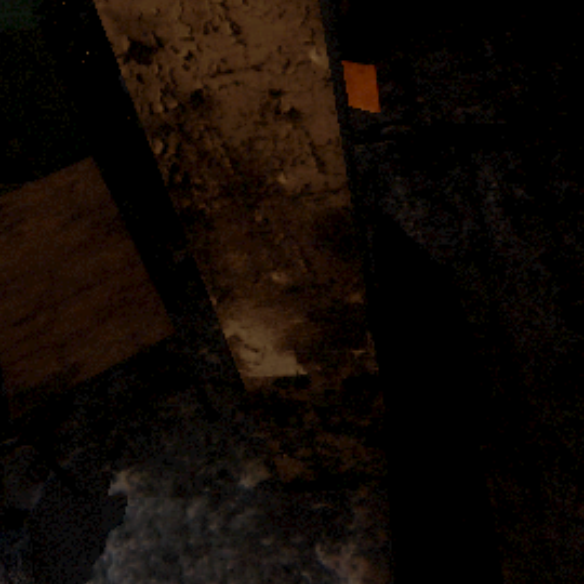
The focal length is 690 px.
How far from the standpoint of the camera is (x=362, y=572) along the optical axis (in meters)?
3.47

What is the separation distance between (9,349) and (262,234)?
1872 millimetres

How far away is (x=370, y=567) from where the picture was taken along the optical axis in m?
3.48

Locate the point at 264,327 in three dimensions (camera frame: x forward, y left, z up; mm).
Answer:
(2636, 98, -105)

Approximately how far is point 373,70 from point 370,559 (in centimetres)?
329

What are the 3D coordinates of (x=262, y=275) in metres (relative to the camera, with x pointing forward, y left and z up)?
(2.40, 0.10, 0.07)

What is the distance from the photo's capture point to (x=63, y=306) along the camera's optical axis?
3.64 meters

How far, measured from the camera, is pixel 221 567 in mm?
3595

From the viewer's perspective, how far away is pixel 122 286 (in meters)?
3.65

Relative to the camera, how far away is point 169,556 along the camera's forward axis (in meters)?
3.67

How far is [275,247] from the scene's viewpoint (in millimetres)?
2281

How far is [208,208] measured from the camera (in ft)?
7.04

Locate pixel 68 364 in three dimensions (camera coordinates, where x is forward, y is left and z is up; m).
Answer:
(3.42, 1.04, -0.30)

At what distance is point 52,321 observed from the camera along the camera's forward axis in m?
3.59
